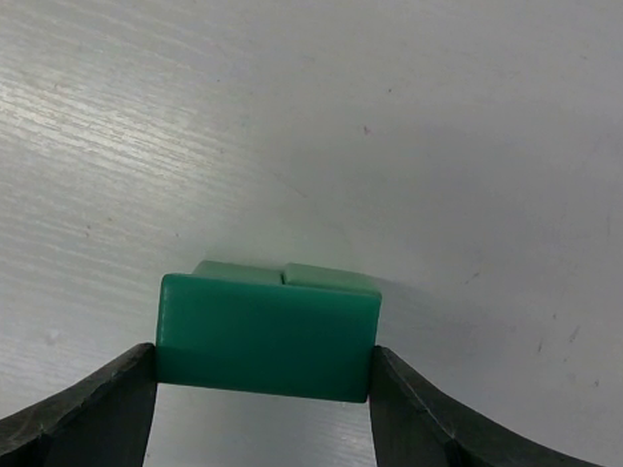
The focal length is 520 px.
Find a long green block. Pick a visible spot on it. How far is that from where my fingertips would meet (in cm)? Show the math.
Where the fingertips would meet: at (261, 358), depth ≈ 14.9 cm
Long green block: at (236, 331), depth ≈ 14.1 cm
Ahead = object depth − fingertip depth = 14.1 − 14.9 = -0.8 cm
Right of the fingertips ≈ -0.6 cm
Down from the fingertips ≈ -0.8 cm
Total distance = √(ahead² + right² + down²) = √((-0.8)² + (-0.6)² + (-0.8)²) = 1.3 cm
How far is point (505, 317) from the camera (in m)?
0.194
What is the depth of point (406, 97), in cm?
17.5
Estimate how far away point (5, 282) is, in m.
0.185
